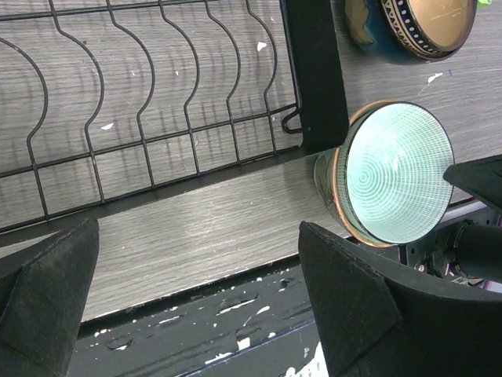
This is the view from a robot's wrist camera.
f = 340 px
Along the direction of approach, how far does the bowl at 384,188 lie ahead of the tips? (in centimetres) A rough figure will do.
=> 11 centimetres.
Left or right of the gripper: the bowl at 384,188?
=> Right.
